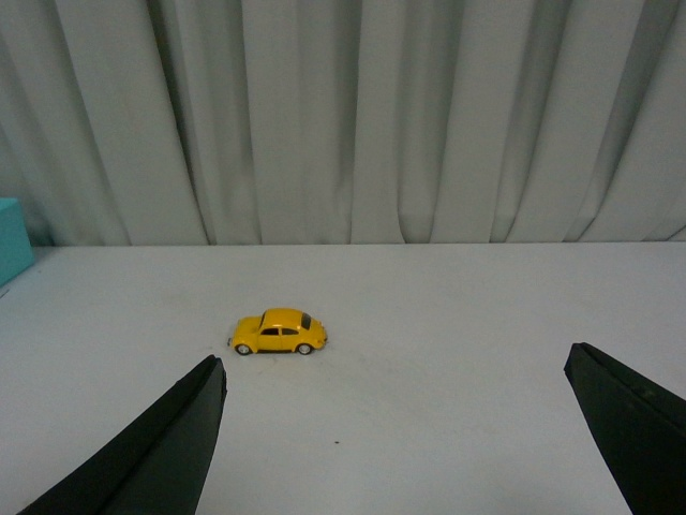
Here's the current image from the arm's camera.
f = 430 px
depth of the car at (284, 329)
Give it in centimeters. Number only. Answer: 44.0
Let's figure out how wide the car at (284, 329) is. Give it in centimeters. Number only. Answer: 4.5
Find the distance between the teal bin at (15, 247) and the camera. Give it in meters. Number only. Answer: 0.609
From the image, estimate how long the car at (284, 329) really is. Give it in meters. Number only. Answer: 0.097
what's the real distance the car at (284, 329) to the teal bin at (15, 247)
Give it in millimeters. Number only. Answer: 454
